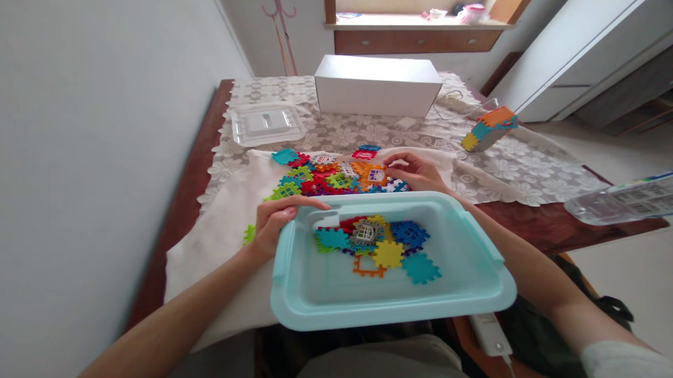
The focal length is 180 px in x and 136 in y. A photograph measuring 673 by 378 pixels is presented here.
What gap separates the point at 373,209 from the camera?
0.927 ft

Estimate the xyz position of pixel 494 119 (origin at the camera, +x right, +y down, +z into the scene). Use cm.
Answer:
(35.8, -20.7, 37.7)

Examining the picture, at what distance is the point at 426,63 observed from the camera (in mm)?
532

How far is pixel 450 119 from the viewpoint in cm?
56.3

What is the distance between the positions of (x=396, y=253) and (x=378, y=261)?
0.117 ft

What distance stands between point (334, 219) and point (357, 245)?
6.7cm

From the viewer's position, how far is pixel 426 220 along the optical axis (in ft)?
1.005

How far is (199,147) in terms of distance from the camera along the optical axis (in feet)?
1.675

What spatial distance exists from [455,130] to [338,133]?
363 millimetres

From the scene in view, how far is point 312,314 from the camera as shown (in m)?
0.166

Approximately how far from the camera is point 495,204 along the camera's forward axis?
0.373m

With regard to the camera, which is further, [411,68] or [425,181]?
[411,68]

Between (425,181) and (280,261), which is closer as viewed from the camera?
(280,261)

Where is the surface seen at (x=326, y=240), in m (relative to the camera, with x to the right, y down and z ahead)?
(-0.016, 0.113, 0.304)

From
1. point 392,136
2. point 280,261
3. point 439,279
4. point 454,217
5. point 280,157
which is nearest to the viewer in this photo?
point 280,261

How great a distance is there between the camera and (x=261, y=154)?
430 mm

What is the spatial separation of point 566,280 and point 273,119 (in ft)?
2.505

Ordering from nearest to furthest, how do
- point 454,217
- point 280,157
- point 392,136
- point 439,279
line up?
1. point 454,217
2. point 439,279
3. point 280,157
4. point 392,136

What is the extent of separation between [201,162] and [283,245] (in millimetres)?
412

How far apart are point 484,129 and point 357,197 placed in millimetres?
411

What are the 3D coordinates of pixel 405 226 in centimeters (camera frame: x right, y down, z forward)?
(12.7, 9.1, 32.0)

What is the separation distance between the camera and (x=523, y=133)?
19.28 inches
